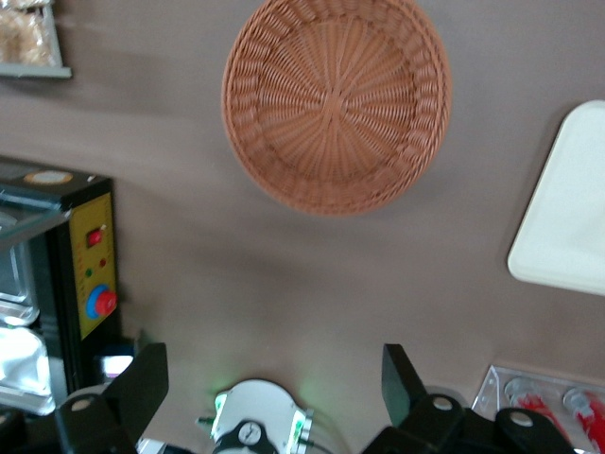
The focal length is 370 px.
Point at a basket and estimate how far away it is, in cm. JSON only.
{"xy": [336, 99], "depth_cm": 50.6}
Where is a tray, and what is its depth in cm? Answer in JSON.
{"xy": [567, 209], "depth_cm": 52.8}
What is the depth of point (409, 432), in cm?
8.9
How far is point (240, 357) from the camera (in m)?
0.719
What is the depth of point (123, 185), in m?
0.608
